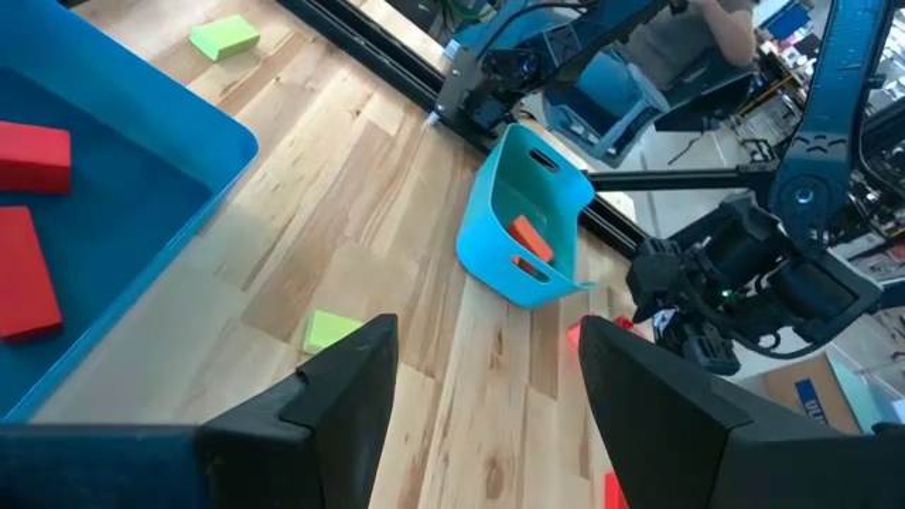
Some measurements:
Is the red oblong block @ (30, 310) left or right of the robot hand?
Left
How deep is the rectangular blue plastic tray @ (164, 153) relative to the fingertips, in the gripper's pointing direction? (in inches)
Approximately 9.8 in
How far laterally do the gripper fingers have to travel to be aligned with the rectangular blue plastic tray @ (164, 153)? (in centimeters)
Left 22.8 cm
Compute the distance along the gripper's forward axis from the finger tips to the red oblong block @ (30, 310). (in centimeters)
Approximately 11.7 cm
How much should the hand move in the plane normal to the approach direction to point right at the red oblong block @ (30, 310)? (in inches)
Left 9.2 in / down 2.0 in
